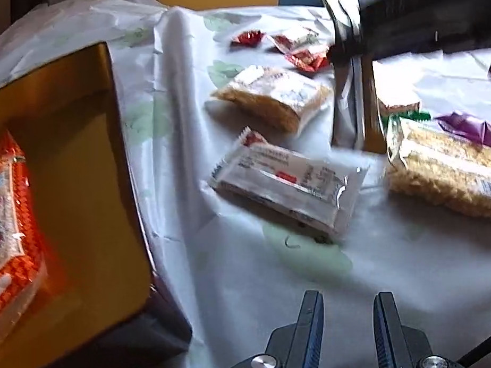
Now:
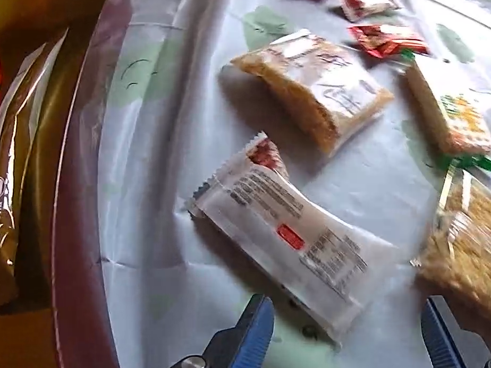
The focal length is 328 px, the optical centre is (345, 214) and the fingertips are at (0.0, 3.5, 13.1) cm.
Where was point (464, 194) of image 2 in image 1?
[404, 130]
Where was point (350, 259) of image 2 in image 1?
[331, 180]
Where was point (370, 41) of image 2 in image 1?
[303, 61]
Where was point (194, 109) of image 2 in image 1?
[194, 131]
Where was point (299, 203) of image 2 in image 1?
[285, 155]
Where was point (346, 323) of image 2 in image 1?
[343, 224]
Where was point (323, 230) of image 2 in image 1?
[307, 167]
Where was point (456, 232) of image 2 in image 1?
[405, 152]
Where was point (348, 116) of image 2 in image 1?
[303, 104]
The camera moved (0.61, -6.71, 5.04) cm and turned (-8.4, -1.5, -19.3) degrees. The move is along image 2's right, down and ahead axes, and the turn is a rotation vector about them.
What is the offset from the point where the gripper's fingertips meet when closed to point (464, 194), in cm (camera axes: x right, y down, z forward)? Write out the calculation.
Match in image 1: (404, 130)
Lens distortion: small
Corrected for the turn = (404, 130) rotated by (8.4, 1.5, 19.3) degrees = (450, 104)
Disparity in y = 104 - 194 = -90 px
Pixels from centre = 104 - 214 = -110 px
Depth = (focal length × move down - pixels from centre × move ahead) / disparity = (328 × (-6.71) - (-110) × 5.04) / (-90) = (-2200.88 - (-554.4)) / (-90) = -1646.48 / (-90) = 18.3 cm
Right of the camera ≈ 7.0 cm
Down from the camera ≈ -1.2 cm
Offset = (right, down, depth) - fingertips = (7.0, -1.2, 18.3) - (0.0, 3.5, 13.1) = (7.0, -4.7, 5.2) cm
Between the fingers? no
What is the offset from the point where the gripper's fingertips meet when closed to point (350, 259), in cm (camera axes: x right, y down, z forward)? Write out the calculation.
Match in image 1: (331, 180)
Lens distortion: small
Corrected for the turn = (331, 180) rotated by (8.4, 1.5, 19.3) degrees = (360, 130)
Disparity in y = 130 - 259 = -129 px
Pixels from centre = 130 - 214 = -84 px
Depth = (focal length × move down - pixels from centre × move ahead) / disparity = (328 × (-6.71) - (-84) × 5.04) / (-129) = (-2200.88 - (-423.36)) / (-129) = -1777.52 / (-129) = 13.8 cm
Right of the camera = (x - centre x) × depth / focal length = (350 - 345) × 13.8 / 328 = 0.2 cm
Down from the camera = (y - centre y) × depth / focal length = (259 - 214) × 13.8 / 328 = 1.9 cm
Offset = (right, down, depth) - fingertips = (0.2, 1.9, 13.8) - (0.0, 3.5, 13.1) = (0.2, -1.6, 0.7) cm
Between the fingers? maybe
